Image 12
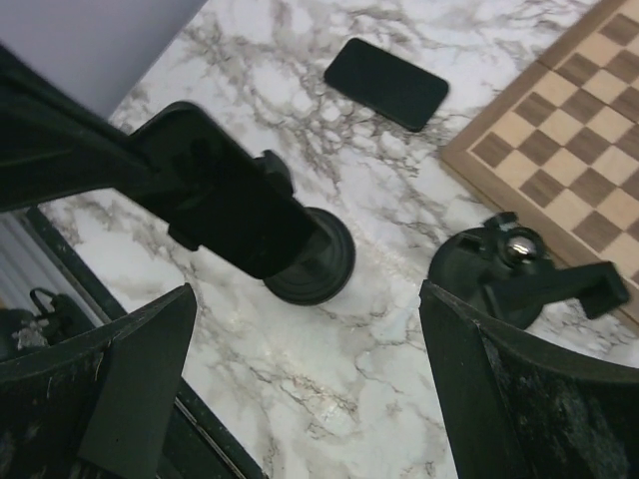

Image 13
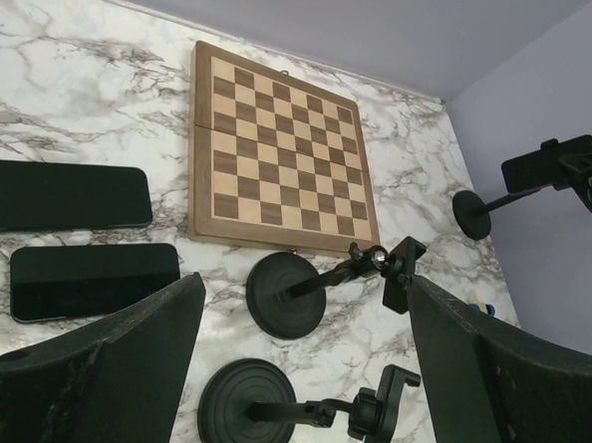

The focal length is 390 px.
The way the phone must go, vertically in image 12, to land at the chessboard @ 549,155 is down.
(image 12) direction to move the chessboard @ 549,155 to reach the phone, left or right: left
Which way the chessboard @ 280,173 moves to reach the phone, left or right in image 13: left.
